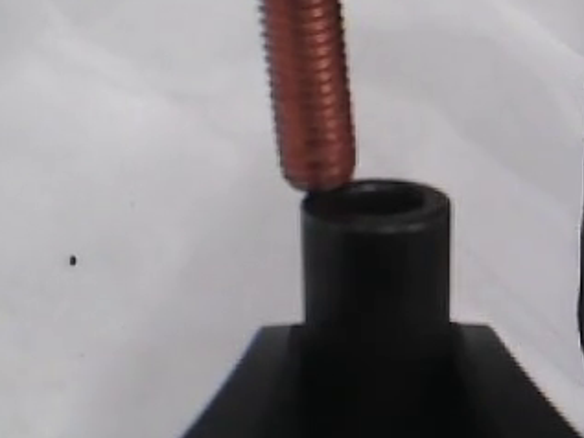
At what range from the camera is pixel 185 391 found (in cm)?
32.4

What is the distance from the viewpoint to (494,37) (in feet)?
2.123

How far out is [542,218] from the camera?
1.717 feet

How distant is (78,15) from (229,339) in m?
0.172

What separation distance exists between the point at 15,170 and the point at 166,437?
4.49 inches

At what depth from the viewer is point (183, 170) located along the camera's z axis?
39.2 centimetres

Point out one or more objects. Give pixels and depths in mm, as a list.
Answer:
- black sleeve (373, 337): 105 mm

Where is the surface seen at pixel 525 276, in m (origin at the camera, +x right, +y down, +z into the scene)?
(0.123, 0.031, 0.476)

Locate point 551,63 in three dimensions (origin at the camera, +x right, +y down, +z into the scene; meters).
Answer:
(0.198, -0.118, 0.674)

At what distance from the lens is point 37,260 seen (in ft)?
1.071

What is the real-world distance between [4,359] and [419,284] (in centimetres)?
22.1

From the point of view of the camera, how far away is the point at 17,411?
290 mm

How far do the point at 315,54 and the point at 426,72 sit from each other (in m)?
0.473

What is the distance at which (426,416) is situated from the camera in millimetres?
109

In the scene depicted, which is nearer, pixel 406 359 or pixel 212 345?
pixel 406 359

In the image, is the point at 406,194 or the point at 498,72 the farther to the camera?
the point at 498,72

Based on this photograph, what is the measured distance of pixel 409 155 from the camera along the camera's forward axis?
0.490m

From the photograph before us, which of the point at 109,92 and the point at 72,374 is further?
the point at 109,92
